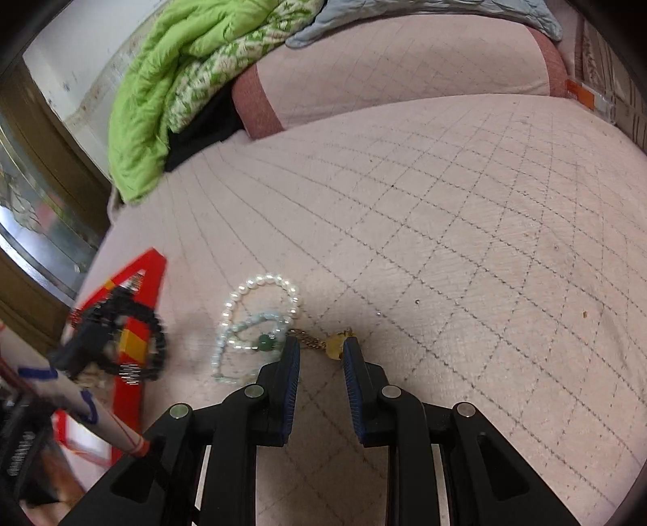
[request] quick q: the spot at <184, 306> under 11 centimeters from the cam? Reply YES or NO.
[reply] NO
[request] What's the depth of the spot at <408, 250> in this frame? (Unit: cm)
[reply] 17.0 centimeters
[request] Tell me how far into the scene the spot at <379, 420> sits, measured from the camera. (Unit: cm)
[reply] 6.9 centimeters
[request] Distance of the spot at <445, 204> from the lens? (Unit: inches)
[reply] 7.1 inches
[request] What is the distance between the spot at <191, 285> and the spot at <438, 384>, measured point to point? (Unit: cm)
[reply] 24.2 centimeters
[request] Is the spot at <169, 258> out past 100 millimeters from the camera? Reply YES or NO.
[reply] YES
